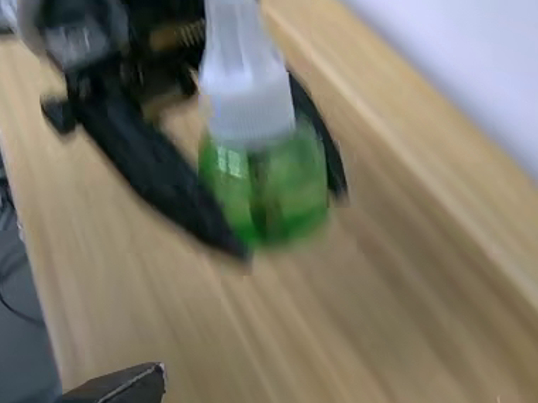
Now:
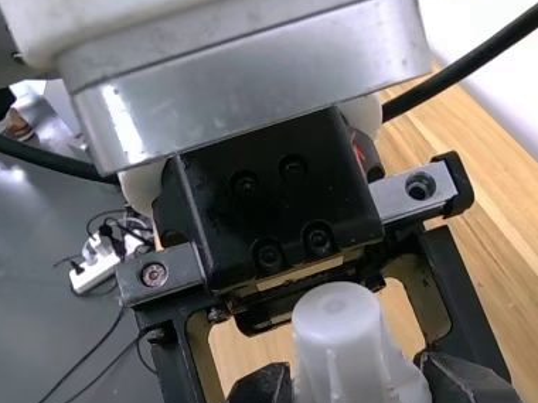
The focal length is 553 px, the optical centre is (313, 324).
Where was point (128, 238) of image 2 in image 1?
out of view
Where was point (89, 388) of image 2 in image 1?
out of view
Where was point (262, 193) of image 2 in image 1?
out of view
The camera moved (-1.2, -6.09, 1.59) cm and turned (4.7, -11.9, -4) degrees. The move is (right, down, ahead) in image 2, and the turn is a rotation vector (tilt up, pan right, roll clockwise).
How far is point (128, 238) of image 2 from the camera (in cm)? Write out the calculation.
Match in image 1: out of view, so can't triangulate
Estimated depth: about 140.2 cm
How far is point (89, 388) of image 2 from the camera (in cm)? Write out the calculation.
Match in image 1: out of view, so can't triangulate
Estimated depth: about 122.6 cm
